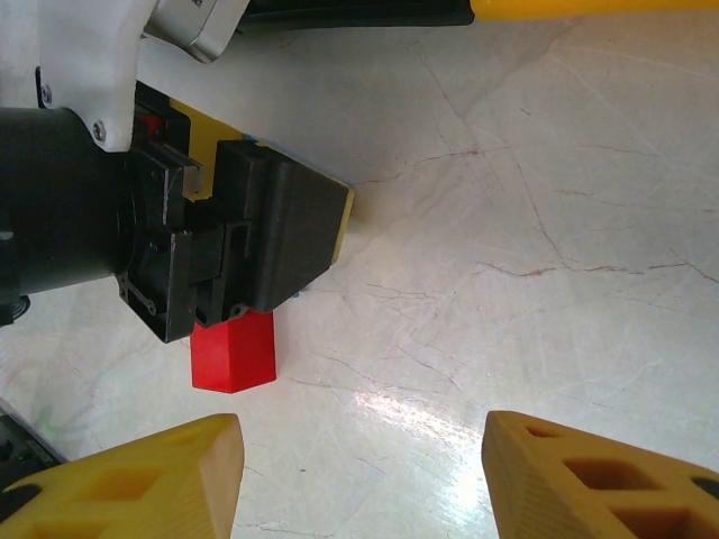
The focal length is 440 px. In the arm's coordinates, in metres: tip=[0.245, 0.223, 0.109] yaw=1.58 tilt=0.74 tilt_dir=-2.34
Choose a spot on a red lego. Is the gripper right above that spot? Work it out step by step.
Red lego: at (234, 354)
Where the gripper would land: (496, 365)
Gap right in the image: about -0.122 m
Gap up in the image: about -0.001 m
Image right, in the arm's axes = (cos(yaw), sin(yaw)) = (cos(1.58), sin(1.58)) = (-0.009, 1.000)
Image up, in the arm's axes = (-sin(yaw), cos(yaw)) = (-1.000, -0.009)
Move = gap right * image right + gap up * image up = -0.122 * (-0.009, 1.000) + (-0.001) * (-1.000, -0.009) = (0.002, -0.122) m
Goal = tip + move = (0.245, 0.223) + (0.002, -0.122) = (0.247, 0.101) m
Distance to move = sqrt(0.002^2 + (-0.122)^2) = 0.122 m
Lined up (within 0.02 m)? 0.122 >= 0.02, so no
